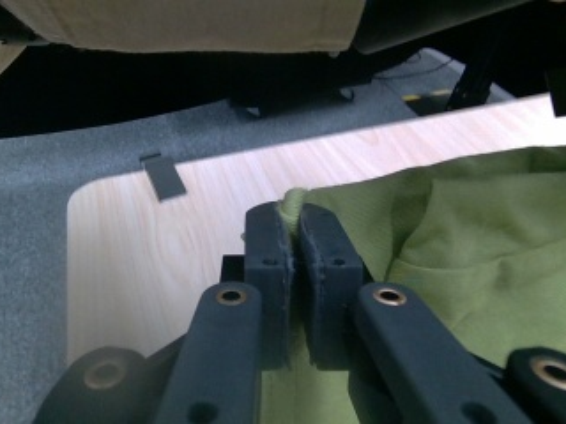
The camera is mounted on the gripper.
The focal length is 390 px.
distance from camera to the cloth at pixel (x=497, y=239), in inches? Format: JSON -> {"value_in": 4.1}
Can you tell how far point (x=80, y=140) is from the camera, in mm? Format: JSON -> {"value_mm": 1363}
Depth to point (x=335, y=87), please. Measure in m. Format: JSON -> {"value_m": 1.491}
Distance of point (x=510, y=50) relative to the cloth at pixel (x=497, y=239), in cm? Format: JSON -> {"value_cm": 150.8}
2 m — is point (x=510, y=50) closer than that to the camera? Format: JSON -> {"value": true}
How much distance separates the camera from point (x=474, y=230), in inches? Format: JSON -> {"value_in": 4.2}
